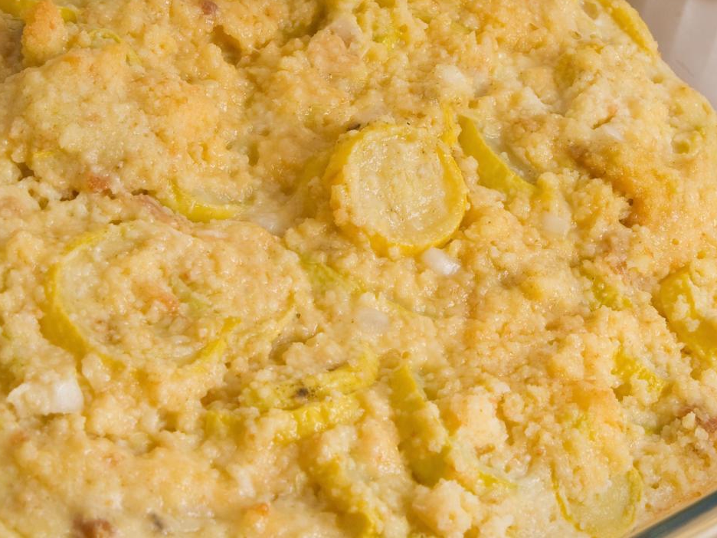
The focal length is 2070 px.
- lens-to-point (443, 8) distance (metres): 0.557
- dist the yellow squash slice seen at (162, 294) to point (443, 8) (metres): 0.133
- distance between point (315, 310) and point (386, 113) (metres): 0.064
- the yellow squash slice seen at (162, 294) depth value (metres): 0.461
